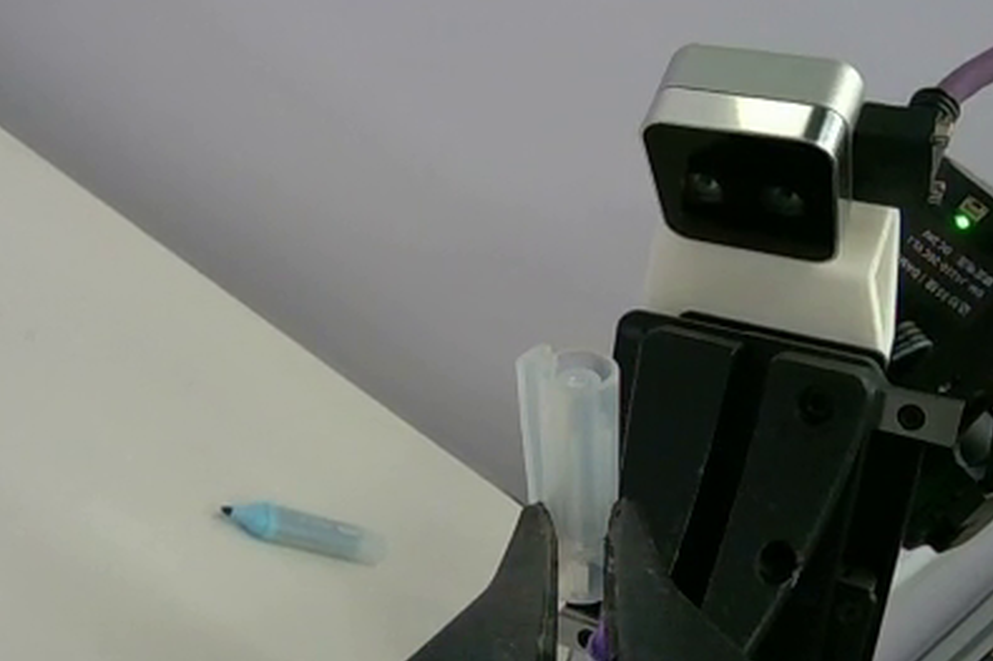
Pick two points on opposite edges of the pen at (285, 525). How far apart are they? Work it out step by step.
Actual size ≈ 10.5 cm
Edges: (222, 510), (385, 551)
Size in pixels = √((385 − 222)² + (551 − 510)²) = 168 px
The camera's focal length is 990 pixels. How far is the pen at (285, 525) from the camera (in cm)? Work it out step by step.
Depth = focal length × actual size ÷ size in pixels = 990 × 10.5 ÷ 168 = 61.9 cm
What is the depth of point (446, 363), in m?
0.820
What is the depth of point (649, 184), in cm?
74.5
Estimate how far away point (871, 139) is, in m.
0.197
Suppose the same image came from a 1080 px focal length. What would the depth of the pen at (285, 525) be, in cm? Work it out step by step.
Depth = focal length × actual size ÷ size in pixels = 1080 × 10.5 ÷ 168 = 67.5 cm
